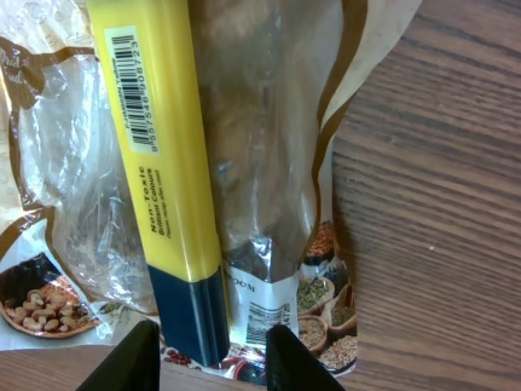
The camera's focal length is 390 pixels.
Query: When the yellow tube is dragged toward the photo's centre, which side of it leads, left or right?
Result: Right
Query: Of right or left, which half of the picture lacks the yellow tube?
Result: Right
